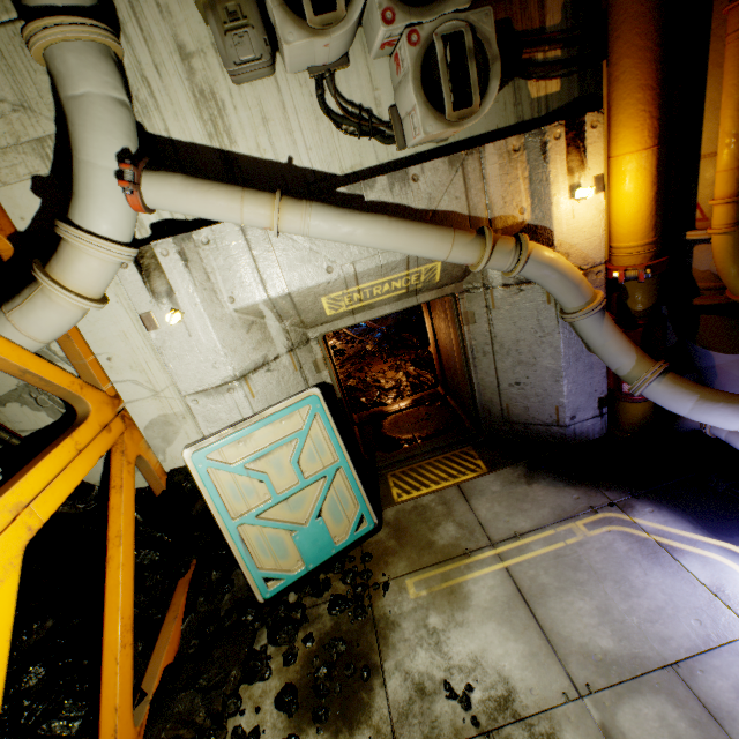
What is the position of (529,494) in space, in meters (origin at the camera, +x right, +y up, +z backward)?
(2.05, -1.61, -4.74)

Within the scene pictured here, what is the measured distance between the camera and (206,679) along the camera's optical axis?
363 cm

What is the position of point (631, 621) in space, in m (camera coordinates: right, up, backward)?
(2.29, -2.21, -3.24)

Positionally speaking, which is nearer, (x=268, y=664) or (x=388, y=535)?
(x=268, y=664)

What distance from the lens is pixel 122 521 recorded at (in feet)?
12.6

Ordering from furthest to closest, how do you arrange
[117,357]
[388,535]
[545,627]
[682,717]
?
[388,535]
[117,357]
[545,627]
[682,717]

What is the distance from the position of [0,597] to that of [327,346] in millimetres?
4781

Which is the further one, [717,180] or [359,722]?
[717,180]

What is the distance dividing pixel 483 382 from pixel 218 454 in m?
3.67

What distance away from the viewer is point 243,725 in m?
3.32

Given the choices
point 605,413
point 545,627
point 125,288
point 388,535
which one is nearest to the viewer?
point 545,627

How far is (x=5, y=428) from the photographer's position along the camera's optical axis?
4.05 metres

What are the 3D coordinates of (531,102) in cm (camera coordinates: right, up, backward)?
(175, 289, -399)

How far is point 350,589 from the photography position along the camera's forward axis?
4207 millimetres

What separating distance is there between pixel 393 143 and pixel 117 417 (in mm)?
4335

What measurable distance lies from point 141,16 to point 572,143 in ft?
14.0

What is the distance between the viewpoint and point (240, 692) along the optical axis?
357 cm

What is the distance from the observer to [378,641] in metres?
3.66

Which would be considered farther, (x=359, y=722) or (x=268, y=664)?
(x=268, y=664)

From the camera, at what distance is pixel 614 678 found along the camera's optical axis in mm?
2930

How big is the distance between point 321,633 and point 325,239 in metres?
4.07

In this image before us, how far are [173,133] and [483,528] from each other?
17.8 ft

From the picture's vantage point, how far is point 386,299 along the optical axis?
15.4ft
